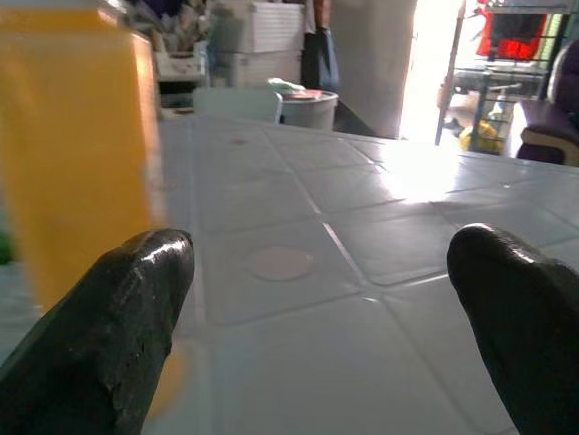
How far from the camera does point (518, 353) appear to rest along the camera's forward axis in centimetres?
7.5

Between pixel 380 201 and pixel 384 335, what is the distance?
187 mm

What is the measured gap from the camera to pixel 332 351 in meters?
0.202

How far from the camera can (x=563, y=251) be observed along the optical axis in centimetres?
30.3

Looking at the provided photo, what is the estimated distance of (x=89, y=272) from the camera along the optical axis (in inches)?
2.75

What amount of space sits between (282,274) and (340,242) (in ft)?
0.204

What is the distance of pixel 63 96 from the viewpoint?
111mm

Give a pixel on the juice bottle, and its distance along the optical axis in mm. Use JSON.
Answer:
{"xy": [63, 153], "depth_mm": 117}

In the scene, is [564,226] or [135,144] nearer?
[135,144]

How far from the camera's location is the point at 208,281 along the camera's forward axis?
25.8 centimetres

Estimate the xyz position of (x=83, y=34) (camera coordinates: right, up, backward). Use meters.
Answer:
(-0.054, 0.048, -0.107)

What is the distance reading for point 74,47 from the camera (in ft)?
0.353

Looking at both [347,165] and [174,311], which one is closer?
[174,311]

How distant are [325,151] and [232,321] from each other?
34.1 centimetres

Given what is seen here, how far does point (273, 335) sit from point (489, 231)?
144 millimetres

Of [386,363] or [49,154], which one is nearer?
[49,154]

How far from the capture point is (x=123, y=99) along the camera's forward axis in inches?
4.45

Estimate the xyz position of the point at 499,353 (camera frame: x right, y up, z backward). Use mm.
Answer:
(42, -27, -81)
